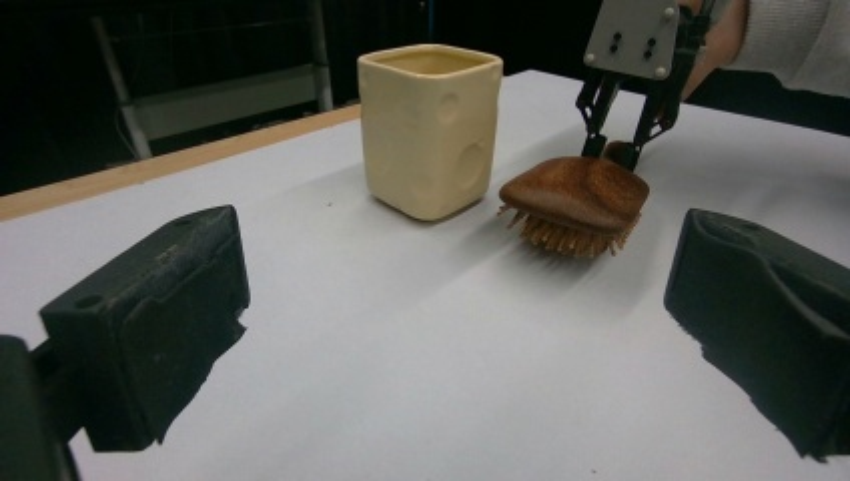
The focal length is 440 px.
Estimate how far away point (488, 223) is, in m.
0.335
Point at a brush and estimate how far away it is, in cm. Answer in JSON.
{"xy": [576, 197], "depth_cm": 26.1}
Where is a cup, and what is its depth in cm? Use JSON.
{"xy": [430, 85], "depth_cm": 26.6}
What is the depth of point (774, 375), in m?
0.067
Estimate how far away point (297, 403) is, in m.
0.202
